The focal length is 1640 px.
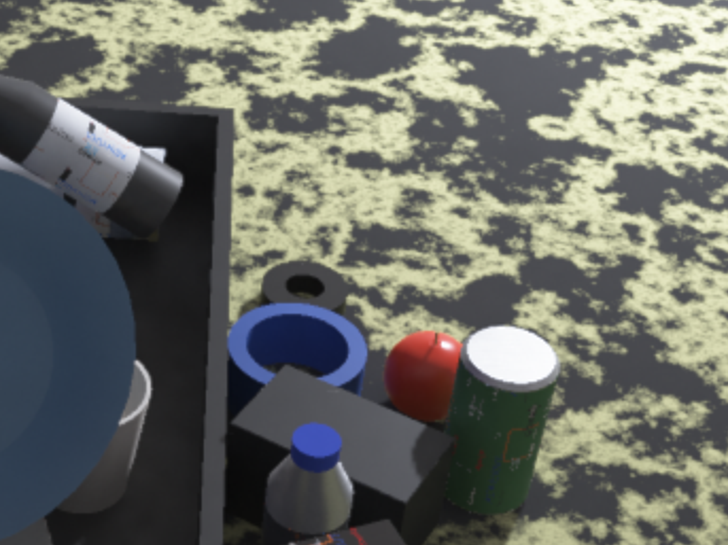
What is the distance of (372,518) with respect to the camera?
3.480 ft

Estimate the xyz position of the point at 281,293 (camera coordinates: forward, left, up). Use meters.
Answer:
(1.303, 0.065, -0.017)

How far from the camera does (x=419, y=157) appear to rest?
1.524 m

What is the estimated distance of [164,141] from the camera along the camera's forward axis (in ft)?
4.635

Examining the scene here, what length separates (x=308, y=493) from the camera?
1000 mm

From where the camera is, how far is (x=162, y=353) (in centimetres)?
125.1

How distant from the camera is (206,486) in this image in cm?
103.8

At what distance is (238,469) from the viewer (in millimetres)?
1098

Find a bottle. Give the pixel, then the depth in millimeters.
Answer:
(52, 138), 1220 millimeters

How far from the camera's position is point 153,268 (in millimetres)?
1336
